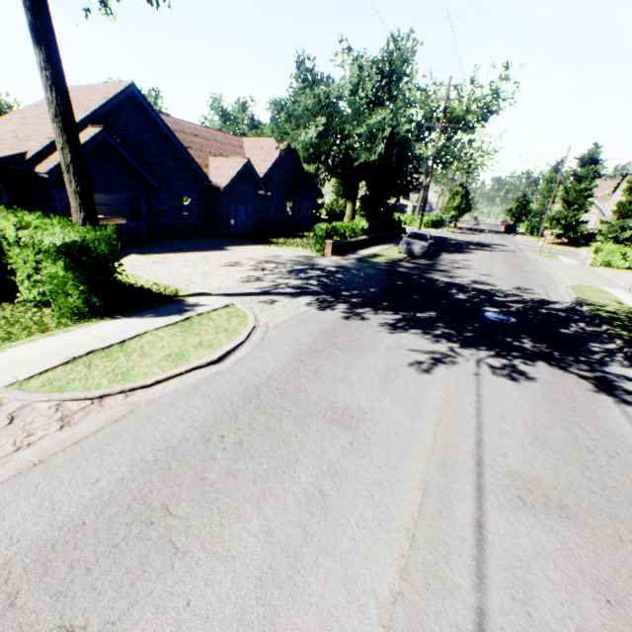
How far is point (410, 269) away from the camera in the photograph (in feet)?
58.9

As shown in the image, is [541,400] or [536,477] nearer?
[536,477]

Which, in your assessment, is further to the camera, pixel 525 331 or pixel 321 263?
pixel 321 263

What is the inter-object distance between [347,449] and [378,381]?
210 centimetres

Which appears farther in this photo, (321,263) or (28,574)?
(321,263)

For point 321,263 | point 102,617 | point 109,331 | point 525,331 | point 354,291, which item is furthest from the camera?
point 321,263

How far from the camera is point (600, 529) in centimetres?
386

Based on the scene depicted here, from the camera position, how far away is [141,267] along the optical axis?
13.0 metres

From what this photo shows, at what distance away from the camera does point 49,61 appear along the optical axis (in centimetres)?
692

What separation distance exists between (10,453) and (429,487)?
5417 millimetres

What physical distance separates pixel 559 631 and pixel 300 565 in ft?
7.87

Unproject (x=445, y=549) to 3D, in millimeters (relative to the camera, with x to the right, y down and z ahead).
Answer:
(1413, 2541, 3438)

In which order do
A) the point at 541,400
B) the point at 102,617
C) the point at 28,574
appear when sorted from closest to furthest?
the point at 102,617 < the point at 28,574 < the point at 541,400

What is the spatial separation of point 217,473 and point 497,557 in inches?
131

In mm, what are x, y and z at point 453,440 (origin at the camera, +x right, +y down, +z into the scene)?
(2210, 2004, 5070)

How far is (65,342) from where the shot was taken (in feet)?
21.7

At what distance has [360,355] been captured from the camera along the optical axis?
24.7 ft

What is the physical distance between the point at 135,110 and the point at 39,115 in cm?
480

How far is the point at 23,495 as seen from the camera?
355 cm

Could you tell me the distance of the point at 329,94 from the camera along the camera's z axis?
935 inches

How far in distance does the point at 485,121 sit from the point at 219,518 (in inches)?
2273

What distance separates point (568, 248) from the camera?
39906 mm

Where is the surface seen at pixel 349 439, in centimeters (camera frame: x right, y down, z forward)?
(51, 191, 487)
